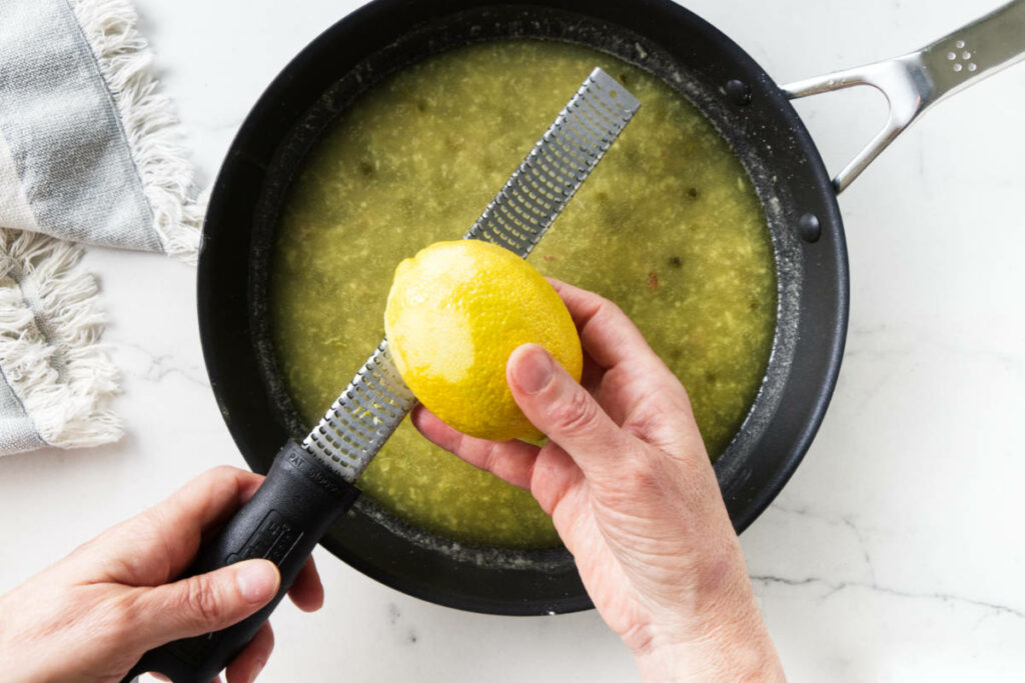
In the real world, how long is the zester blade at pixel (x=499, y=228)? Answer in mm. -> 188mm
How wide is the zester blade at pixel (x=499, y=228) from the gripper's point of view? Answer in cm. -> 2.4cm
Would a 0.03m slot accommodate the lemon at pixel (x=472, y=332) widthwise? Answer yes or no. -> No
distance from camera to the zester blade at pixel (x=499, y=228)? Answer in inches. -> 17.5in
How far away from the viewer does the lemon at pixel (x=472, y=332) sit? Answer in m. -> 0.369m
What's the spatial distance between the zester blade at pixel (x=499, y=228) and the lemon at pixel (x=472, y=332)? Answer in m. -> 0.087m
